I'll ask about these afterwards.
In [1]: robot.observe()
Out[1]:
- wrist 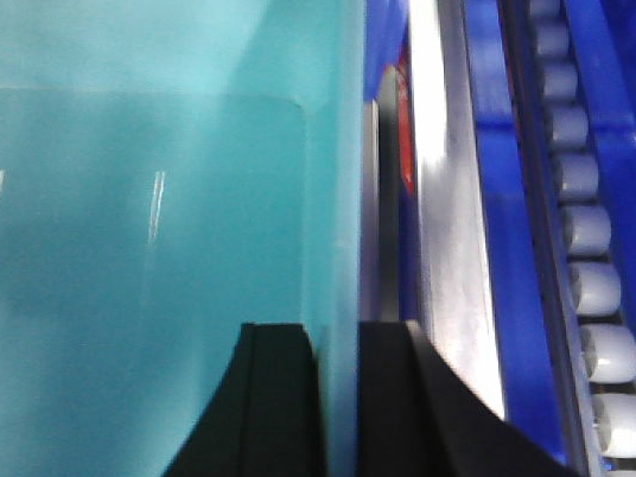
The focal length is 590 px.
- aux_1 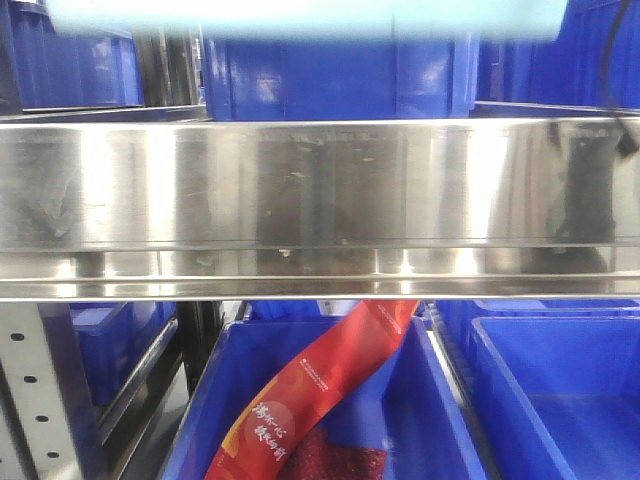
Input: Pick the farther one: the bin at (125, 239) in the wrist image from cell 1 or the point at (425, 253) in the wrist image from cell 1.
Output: point at (425, 253) in the wrist image from cell 1
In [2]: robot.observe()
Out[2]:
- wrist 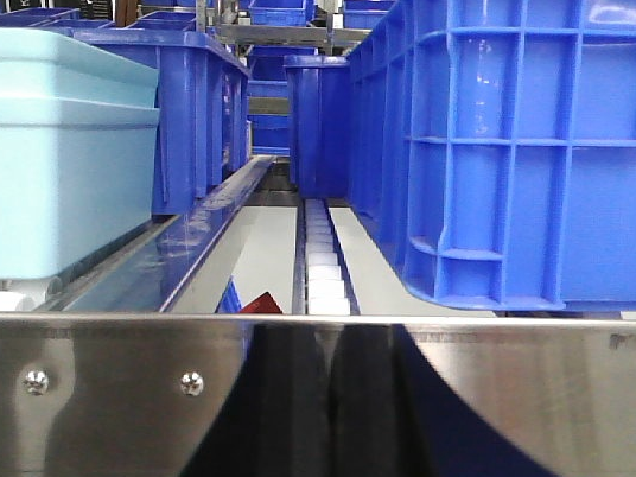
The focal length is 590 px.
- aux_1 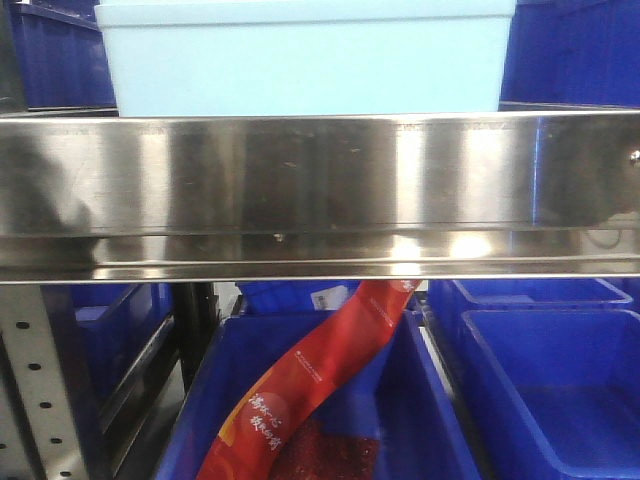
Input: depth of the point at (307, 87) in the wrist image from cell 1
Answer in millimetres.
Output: 246
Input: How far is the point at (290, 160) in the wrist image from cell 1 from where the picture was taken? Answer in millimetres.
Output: 241
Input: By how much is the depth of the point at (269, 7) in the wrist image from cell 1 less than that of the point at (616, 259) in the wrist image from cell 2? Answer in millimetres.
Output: 80
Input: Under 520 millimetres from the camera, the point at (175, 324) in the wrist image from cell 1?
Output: yes
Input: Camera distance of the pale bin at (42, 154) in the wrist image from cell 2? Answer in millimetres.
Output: 296
